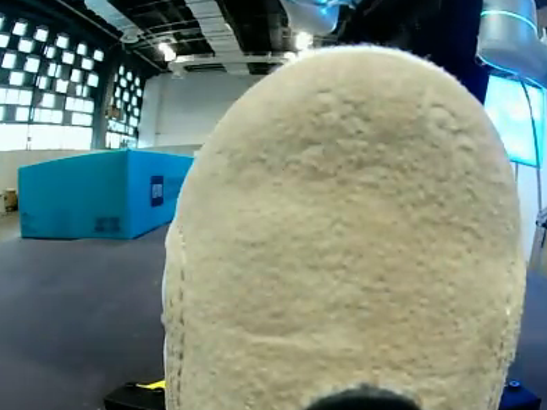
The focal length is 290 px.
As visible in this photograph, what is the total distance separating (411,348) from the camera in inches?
1.41

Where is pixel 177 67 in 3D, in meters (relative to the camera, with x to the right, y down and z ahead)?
(-2.363, -3.346, 6.231)

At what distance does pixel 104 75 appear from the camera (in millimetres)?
5083

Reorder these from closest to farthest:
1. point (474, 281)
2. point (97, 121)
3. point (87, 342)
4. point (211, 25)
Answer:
point (474, 281)
point (87, 342)
point (211, 25)
point (97, 121)

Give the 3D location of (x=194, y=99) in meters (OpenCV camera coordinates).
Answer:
(-1.911, -2.537, 6.476)

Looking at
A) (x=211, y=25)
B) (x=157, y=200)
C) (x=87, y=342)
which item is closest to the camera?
(x=87, y=342)

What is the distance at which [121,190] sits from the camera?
16.05 inches

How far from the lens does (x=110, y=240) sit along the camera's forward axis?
417 millimetres

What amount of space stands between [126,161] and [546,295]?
60.5 cm

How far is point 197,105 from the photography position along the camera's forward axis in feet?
21.30

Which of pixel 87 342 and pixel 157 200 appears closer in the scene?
pixel 87 342

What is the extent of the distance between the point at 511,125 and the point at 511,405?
2.27 meters

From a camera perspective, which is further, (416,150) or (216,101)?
(216,101)

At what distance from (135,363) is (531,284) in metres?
0.45

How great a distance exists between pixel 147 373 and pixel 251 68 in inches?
283.28

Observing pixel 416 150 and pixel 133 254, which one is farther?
pixel 133 254

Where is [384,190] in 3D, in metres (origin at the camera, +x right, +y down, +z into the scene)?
(0.016, -0.002, 0.041)

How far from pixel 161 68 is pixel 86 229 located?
7204mm

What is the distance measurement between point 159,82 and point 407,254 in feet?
25.01

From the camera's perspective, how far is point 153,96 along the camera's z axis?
6.42 meters

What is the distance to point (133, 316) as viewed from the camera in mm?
193

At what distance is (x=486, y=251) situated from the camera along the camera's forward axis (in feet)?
0.13

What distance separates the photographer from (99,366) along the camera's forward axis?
0.425 feet
